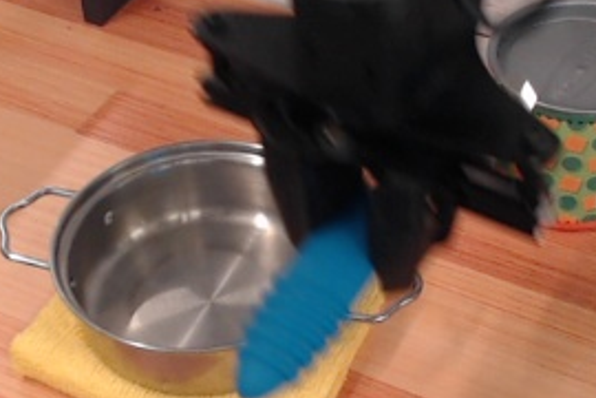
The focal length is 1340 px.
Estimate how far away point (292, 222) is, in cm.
37.0
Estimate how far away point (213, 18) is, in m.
0.349
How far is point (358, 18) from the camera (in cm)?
30.1
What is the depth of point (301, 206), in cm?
36.1
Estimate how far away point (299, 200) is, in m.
0.359
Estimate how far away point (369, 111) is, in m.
0.322
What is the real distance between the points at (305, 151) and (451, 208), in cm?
4.0
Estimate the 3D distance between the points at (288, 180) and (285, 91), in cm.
2.4
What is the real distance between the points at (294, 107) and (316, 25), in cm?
4.0
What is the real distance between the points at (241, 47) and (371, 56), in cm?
4.8
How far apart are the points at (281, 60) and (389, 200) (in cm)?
4.4
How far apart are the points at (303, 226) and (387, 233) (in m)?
0.031
